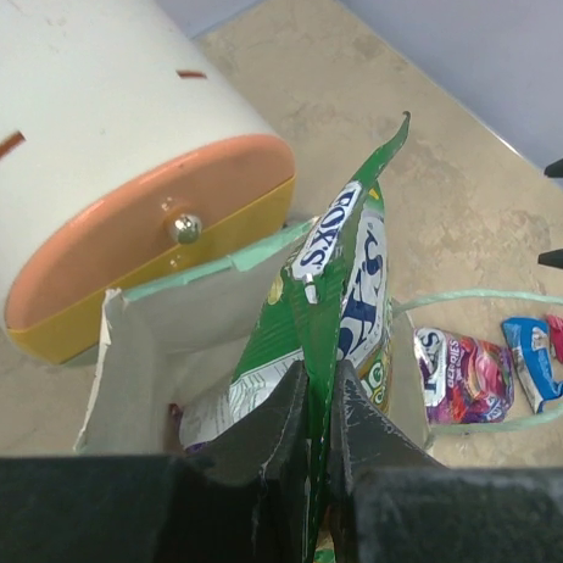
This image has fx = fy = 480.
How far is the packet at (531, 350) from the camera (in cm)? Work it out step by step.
Actual size ≈ 10.1 cm
Endpoints: (519, 317), (551, 399)
Size in the image = √((551 - 519)² + (399 - 317)²) = 88 px
Depth = focal length · actual size / size in the image = 480 · 10.1 / 88 = 55.1 cm
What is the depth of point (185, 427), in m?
0.40
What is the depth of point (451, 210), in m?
0.64
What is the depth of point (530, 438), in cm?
54.8
